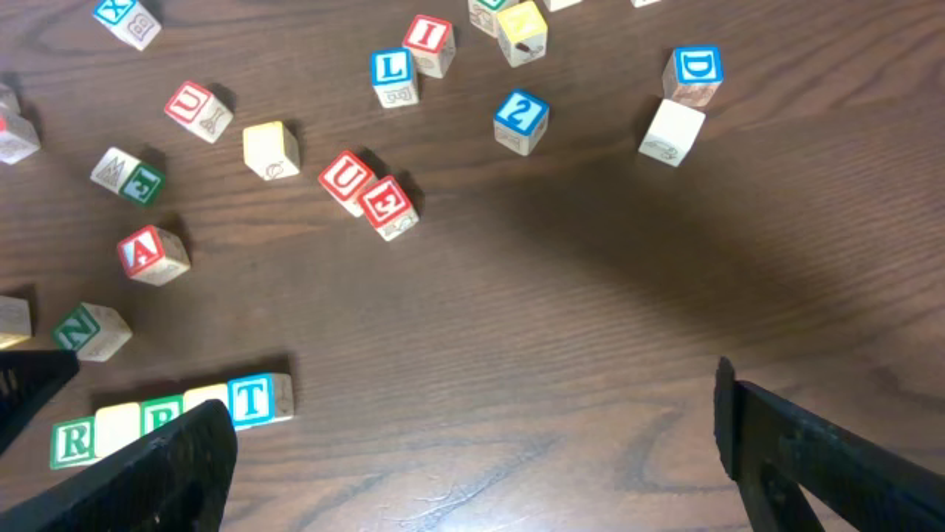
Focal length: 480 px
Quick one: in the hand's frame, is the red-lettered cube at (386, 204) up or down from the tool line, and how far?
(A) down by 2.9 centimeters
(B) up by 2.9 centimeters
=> (A)
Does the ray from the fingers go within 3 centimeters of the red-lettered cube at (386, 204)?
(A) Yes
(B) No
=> (B)
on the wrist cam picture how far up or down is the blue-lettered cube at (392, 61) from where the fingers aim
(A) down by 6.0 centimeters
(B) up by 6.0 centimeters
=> (B)
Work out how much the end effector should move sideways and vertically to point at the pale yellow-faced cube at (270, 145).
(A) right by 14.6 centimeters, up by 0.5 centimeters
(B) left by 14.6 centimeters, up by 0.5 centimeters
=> (B)
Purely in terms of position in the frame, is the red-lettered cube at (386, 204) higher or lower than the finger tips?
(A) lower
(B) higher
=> (B)
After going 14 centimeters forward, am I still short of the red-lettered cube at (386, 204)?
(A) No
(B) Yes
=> (B)
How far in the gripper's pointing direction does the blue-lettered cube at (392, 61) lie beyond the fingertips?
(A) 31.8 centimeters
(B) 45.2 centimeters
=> (A)
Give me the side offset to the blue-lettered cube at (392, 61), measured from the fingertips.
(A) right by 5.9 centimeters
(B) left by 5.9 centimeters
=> (B)
